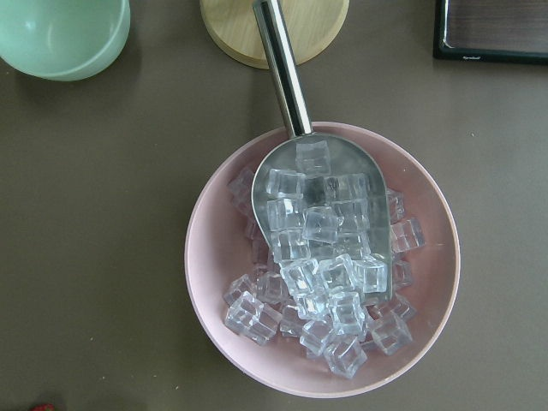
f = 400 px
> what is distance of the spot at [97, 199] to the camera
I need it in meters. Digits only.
0.401
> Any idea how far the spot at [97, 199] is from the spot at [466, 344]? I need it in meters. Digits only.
0.384
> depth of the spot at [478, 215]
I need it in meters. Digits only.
0.375
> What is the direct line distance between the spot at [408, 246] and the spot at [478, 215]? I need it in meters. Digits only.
0.099
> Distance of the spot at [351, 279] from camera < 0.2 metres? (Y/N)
N.
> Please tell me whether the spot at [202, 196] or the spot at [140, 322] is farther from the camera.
spot at [140, 322]
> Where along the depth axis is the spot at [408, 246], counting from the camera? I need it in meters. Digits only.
0.326
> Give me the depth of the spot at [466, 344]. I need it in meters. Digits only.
0.367
